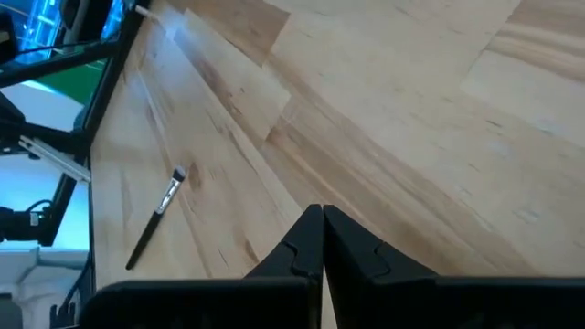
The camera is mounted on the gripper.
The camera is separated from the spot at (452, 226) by 0.107 m.
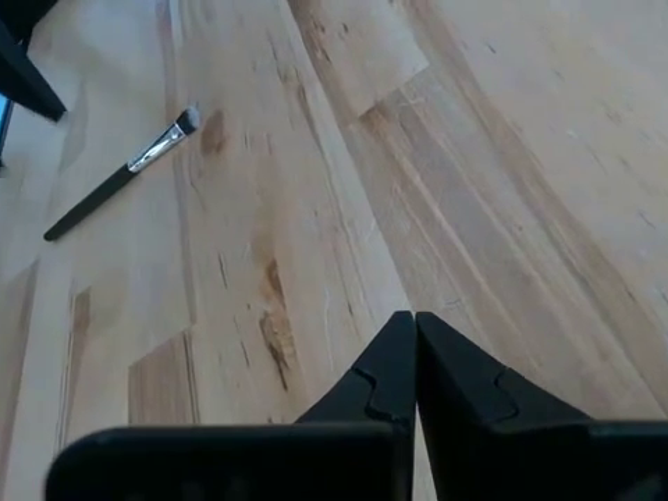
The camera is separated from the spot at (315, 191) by 0.180 m.
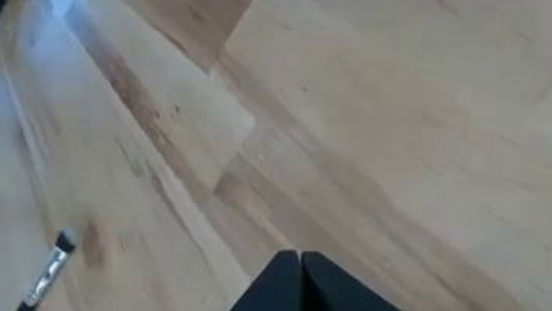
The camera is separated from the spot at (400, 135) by 0.150 m.
